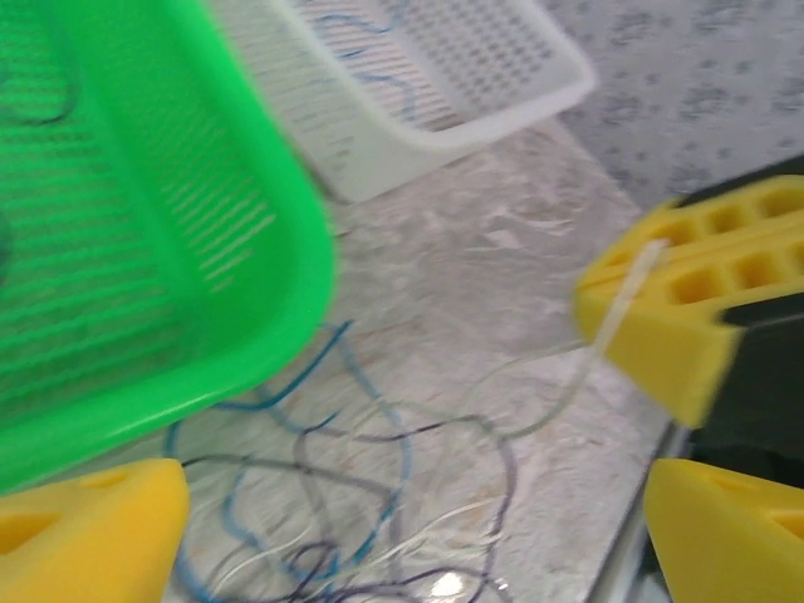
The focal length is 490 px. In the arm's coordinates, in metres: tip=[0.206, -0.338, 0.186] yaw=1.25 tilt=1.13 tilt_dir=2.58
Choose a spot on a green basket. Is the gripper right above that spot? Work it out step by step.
Green basket: at (168, 264)
Where the gripper would land: (242, 579)
Error right in the image: about -0.070 m
Error up in the image: about 0.143 m
Image right, in the arm's axes = (cos(yaw), sin(yaw)) = (cos(1.25), sin(1.25)) = (0.315, 0.949)
Image up, in the arm's axes = (-sin(yaw), cos(yaw)) = (-0.949, 0.315)
Move = error right * image right + error up * image up = -0.070 * (0.315, 0.949) + 0.143 * (-0.949, 0.315) = (-0.158, -0.021) m
Goal = tip + move = (0.206, -0.338) + (-0.158, -0.021) = (0.048, -0.359) m
Length of the move = sqrt((-0.158)^2 + (-0.021)^2) = 0.159 m
Lined up (within 0.02 m)? 0.159 >= 0.02, so no
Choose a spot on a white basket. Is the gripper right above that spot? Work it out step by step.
White basket: at (386, 91)
Where the gripper would land: (242, 579)
Error right in the image: about 0.043 m
Error up in the image: about 0.374 m
Image right, in the arm's axes = (cos(yaw), sin(yaw)) = (cos(1.25), sin(1.25)) = (0.315, 0.949)
Image up, in the arm's axes = (-sin(yaw), cos(yaw)) = (-0.949, 0.315)
Move = error right * image right + error up * image up = 0.043 * (0.315, 0.949) + 0.374 * (-0.949, 0.315) = (-0.341, 0.159) m
Goal = tip + move = (0.206, -0.338) + (-0.341, 0.159) = (-0.135, -0.179) m
Length of the move = sqrt((-0.341)^2 + 0.159^2) = 0.376 m
Lined up (within 0.02 m)? 0.376 >= 0.02, so no
